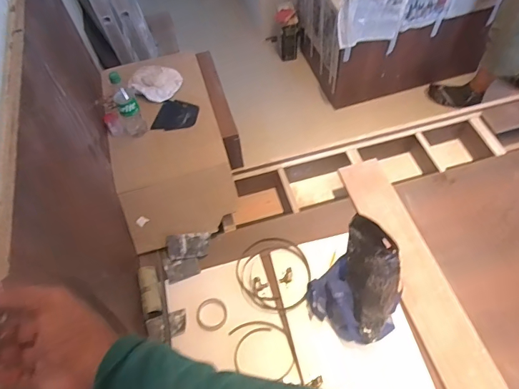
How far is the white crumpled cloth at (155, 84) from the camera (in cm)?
141.2
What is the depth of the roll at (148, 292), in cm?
116.4
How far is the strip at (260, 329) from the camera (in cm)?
110.3
